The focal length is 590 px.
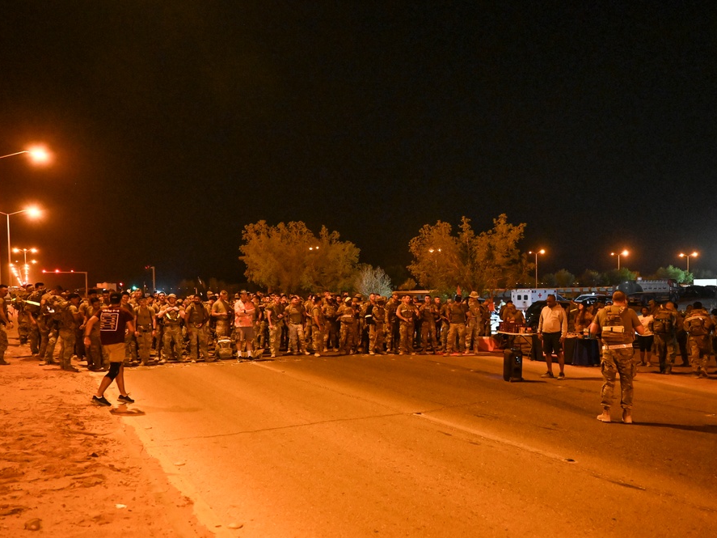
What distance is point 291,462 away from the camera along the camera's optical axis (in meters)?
6.83

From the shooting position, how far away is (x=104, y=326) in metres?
9.99

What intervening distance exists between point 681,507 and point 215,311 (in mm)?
13617

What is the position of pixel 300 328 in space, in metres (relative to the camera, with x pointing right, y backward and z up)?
(-1.79, -18.08, -1.84)

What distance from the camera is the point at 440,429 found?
8.37m

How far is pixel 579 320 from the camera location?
1630 centimetres

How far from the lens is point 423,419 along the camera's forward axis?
9015 millimetres

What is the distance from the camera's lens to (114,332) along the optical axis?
999cm

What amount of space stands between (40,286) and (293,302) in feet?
27.3

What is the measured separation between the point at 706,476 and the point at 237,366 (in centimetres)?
1139

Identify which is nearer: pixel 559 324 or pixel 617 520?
pixel 617 520

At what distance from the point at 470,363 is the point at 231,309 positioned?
7608 millimetres

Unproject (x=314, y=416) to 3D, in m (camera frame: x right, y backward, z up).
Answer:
(-0.70, -9.27, -2.32)

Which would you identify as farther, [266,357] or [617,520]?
[266,357]

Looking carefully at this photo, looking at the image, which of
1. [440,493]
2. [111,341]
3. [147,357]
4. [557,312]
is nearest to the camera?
[440,493]

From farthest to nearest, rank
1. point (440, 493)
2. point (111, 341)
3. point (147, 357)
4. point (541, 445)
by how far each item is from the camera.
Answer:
point (147, 357) → point (111, 341) → point (541, 445) → point (440, 493)

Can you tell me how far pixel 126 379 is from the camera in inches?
527

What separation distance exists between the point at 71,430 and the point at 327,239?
213 feet

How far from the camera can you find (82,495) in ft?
18.1

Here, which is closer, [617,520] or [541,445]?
[617,520]

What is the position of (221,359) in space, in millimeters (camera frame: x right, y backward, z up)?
(-3888, -16788, -2583)

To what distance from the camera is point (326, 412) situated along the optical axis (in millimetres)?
9580

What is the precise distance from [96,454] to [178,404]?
345 cm
